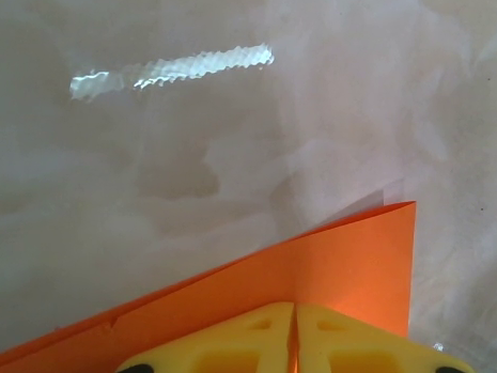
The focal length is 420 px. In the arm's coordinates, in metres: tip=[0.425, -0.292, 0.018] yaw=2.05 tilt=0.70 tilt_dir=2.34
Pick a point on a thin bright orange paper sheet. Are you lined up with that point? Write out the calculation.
Thin bright orange paper sheet: at (351, 266)
Where the gripper would land if it went straight down: (291, 321)
Gap right in the image: about 0.016 m
Gap up in the image: about 0.010 m
Image right, in the arm's axes = (cos(yaw), sin(yaw)) = (cos(2.05), sin(2.05)) = (-0.461, 0.887)
Image up, in the arm's axes = (-sin(yaw), cos(yaw)) = (-0.887, -0.461)
Move = gap right * image right + gap up * image up = 0.016 * (-0.461, 0.887) + 0.010 * (-0.887, -0.461) = (-0.016, 0.010) m
Target = tip + move = (0.425, -0.292) + (-0.016, 0.010) = (0.409, -0.282) m
Distance to move = sqrt((-0.016)^2 + 0.010^2) = 0.019 m
Lined up (within 0.02 m)? 0.019 < 0.02, so yes
